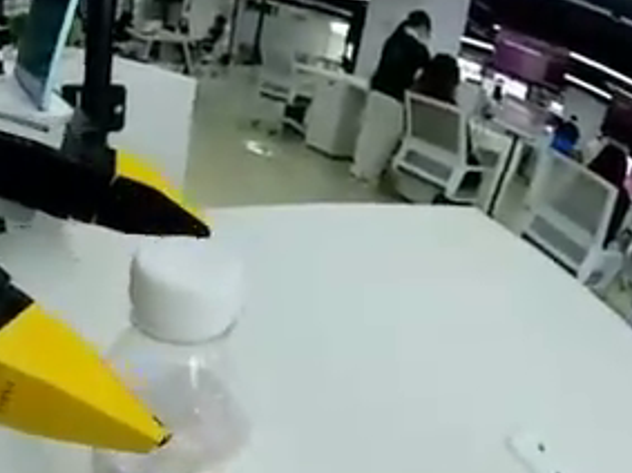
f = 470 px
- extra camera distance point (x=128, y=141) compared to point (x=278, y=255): 1.27 m
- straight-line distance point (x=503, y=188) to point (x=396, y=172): 0.96 m
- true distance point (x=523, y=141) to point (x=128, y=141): 2.67 m
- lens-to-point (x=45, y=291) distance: 0.38 m
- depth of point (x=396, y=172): 3.03 m
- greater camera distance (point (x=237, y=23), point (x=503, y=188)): point (x=237, y=23)
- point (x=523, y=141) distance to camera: 3.19 m
